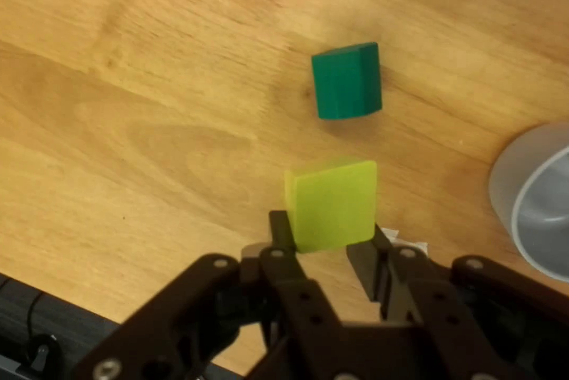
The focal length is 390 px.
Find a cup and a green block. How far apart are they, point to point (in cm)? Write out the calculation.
Cup: at (515, 177), depth ≈ 21.3 cm
Green block: at (348, 81), depth ≈ 21.7 cm
Gap in the image plane ≈ 10.6 cm
Depth gap = 21.7 − 21.3 = 0.4 cm
Distance = √(gap in the image plane² + depth gap²) = √(10.6² + 0.4²) = 10.6 cm
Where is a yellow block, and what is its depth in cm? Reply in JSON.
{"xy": [335, 206], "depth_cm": 14.4}
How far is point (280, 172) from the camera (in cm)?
28.5
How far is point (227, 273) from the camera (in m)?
0.12
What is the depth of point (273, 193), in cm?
29.3
